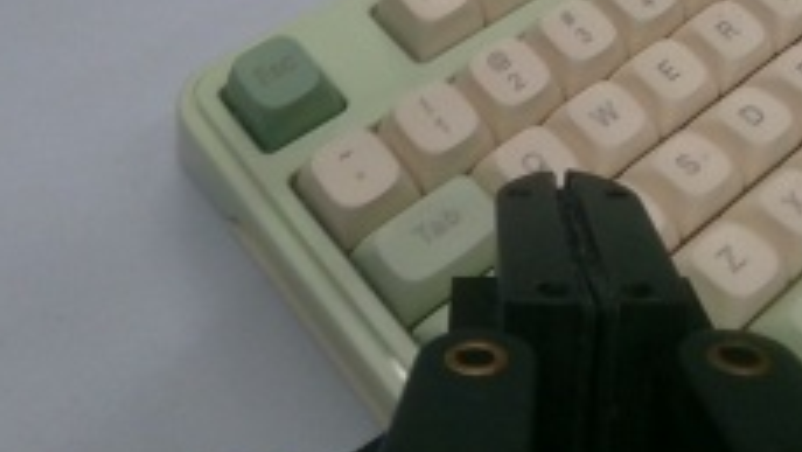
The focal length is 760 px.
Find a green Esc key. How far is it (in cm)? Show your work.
Position in the image: (281, 89)
Opposite edges: (245, 52), (308, 131)
Span in the image = sqrt((308 - 245)^2 + (131 - 52)^2) = 101 px
Actual span ≈ 2.0 cm
Depth = focal length * actual span / span in the image = 760 * 2.0 / 101 = 15.0 cm
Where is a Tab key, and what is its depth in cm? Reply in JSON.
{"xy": [439, 236], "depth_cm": 13.7}
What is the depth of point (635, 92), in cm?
15.9
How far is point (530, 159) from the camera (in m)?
0.147
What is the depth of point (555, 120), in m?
0.154
